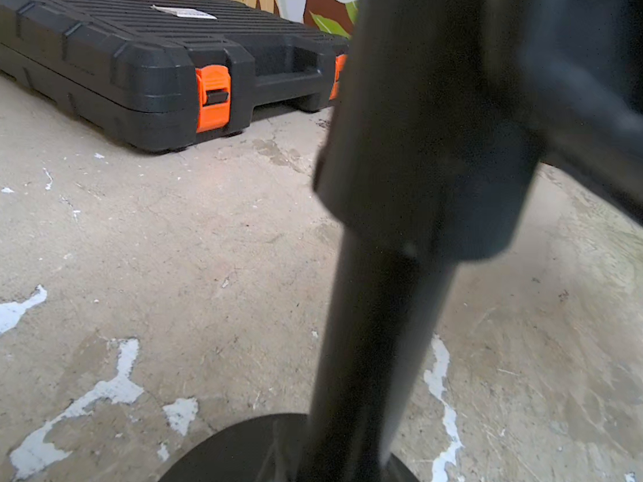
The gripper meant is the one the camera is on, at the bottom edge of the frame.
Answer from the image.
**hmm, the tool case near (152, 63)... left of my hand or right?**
The answer is left.

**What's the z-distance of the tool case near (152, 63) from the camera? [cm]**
About 28.6 cm from the camera.

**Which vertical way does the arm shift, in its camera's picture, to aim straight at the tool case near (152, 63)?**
Camera frame says up.

